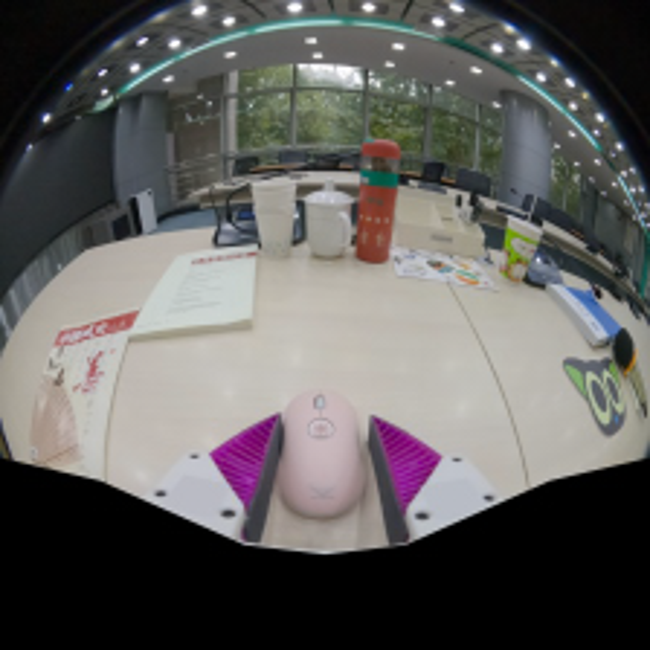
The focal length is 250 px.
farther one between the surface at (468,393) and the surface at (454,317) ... surface at (454,317)
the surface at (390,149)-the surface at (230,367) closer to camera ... surface at (230,367)
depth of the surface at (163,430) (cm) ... 17.9
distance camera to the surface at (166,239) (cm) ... 58.7
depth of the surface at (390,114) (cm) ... 357.0
